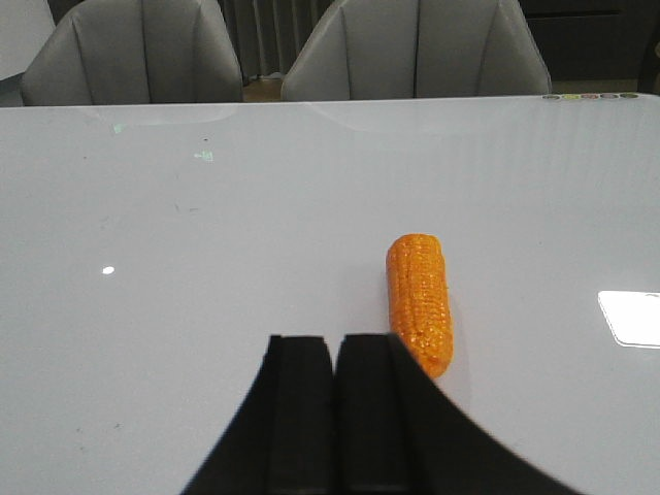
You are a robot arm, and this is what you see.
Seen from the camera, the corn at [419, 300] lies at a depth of 33.1 centimetres.
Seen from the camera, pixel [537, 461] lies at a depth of 27.0 centimetres.
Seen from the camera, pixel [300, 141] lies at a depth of 70.0 centimetres.
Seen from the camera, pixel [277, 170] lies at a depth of 62.0 centimetres.
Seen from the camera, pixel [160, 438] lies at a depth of 29.6 centimetres.
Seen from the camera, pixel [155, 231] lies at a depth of 50.7 centimetres.
